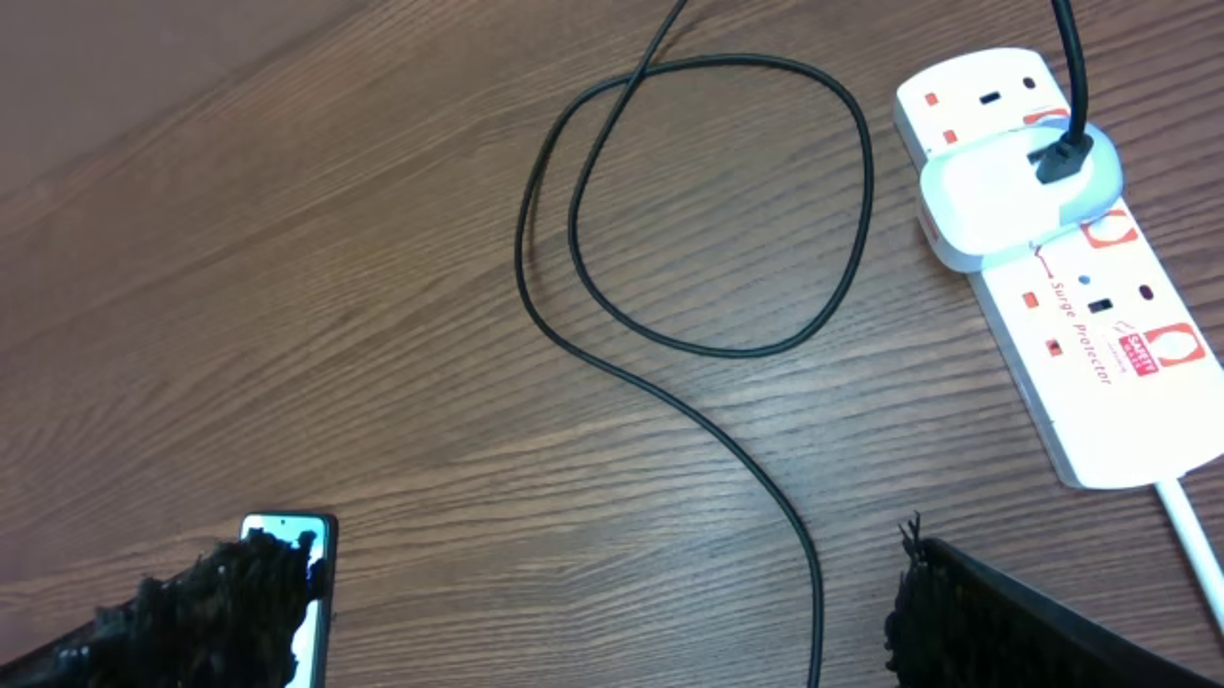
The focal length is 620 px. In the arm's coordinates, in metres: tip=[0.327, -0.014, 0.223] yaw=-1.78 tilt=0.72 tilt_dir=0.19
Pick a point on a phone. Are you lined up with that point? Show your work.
Phone: at (312, 658)
Spot straight below the gripper: (758, 509)
Offset right in the image ≈ -0.267 m
Offset up in the image ≈ -0.094 m
Image right, in the arm's axes = (cos(yaw), sin(yaw)) = (cos(-1.78), sin(-1.78)) = (-0.208, -0.978)
Image up, in the arm's axes = (-sin(yaw), cos(yaw)) = (0.978, -0.208)
Move = offset right × image right + offset up × image up = -0.267 × (-0.208, -0.978) + (-0.094) × (0.978, -0.208) = (-0.036, 0.281) m
New position = tip + move = (0.327, -0.014) + (-0.036, 0.281) = (0.291, 0.267) m
Length of the move = √((-0.036)² + 0.281²) = 0.283 m
Lined up (within 0.02 m)? 0.283 ≥ 0.02, so no
